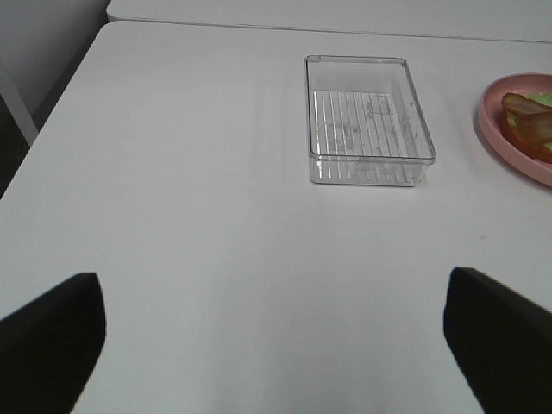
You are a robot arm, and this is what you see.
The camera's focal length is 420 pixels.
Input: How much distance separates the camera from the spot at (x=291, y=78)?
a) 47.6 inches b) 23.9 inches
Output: b
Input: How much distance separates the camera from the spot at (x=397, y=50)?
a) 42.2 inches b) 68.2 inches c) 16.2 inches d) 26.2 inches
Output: d
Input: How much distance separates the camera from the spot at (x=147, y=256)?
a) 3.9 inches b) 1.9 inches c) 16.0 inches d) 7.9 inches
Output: c
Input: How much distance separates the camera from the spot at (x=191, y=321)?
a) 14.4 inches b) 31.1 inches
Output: a
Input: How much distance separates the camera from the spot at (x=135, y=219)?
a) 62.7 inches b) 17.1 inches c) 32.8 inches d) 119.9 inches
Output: b
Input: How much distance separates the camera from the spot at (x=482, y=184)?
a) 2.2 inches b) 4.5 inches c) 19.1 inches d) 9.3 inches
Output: c
